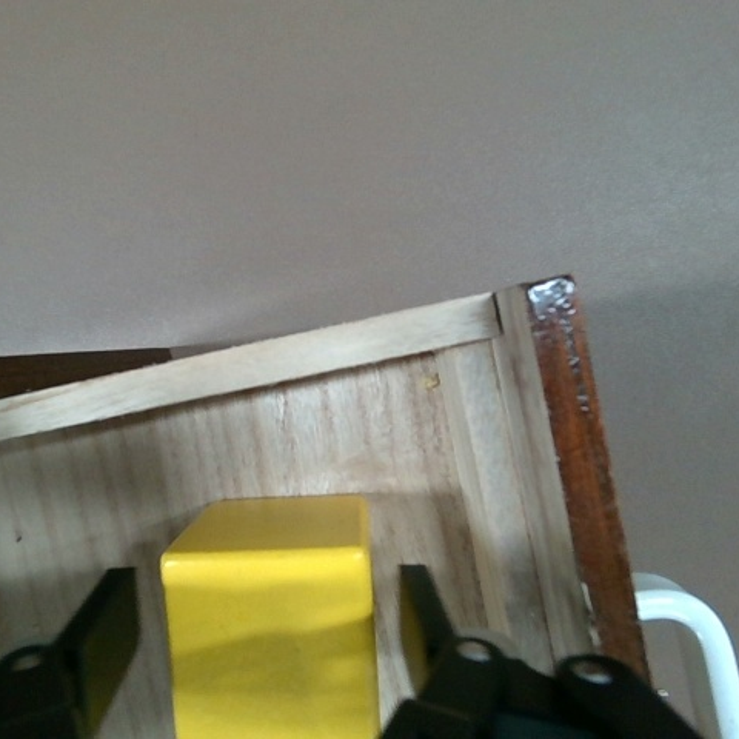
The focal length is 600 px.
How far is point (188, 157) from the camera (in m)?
0.302
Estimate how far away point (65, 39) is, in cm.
30.8
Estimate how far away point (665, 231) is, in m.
0.272
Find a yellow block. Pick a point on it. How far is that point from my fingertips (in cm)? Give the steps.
Where the fingertips would meet: at (267, 588), depth ≈ 16.4 cm
Yellow block: at (267, 576), depth ≈ 13.6 cm
Ahead = object depth - fingertip depth = 13.6 - 16.4 = -2.8 cm
Right of the fingertips ≈ 0.2 cm
Down from the fingertips ≈ -1.3 cm
Straight-line distance = sqrt(ahead^2 + right^2 + down^2) = sqrt((-2.8)^2 + 0.2^2 + (-1.3)^2) = 3.1 cm
